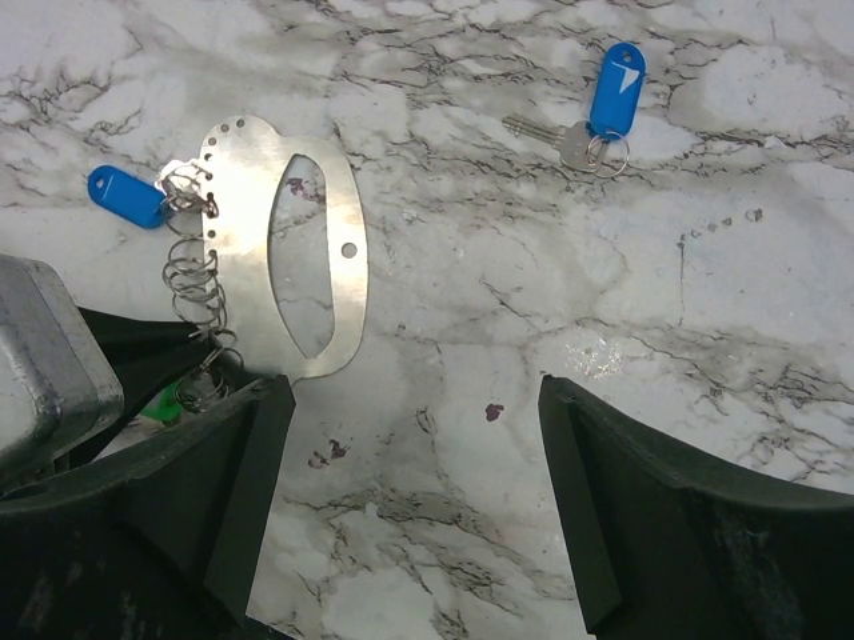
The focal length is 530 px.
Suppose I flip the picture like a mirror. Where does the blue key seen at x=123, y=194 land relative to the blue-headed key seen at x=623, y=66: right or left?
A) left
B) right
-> B
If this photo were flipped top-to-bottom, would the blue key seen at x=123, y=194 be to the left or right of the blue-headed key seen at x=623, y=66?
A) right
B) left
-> B
